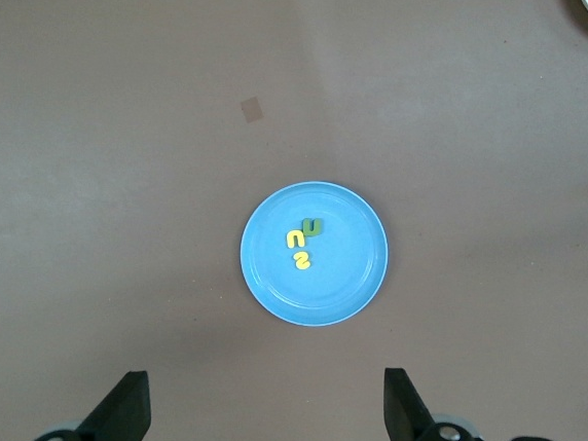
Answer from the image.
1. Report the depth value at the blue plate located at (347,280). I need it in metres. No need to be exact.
Around 0.56 metres.
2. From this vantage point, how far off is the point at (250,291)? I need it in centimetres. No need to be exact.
That's 57 centimetres.
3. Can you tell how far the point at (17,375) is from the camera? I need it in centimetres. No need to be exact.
That's 59 centimetres.
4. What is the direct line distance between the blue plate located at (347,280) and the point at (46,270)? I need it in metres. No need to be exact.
roughly 0.43 metres
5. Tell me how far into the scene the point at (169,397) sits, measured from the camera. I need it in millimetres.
It's about 589 millimetres away.
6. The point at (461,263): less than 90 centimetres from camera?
yes
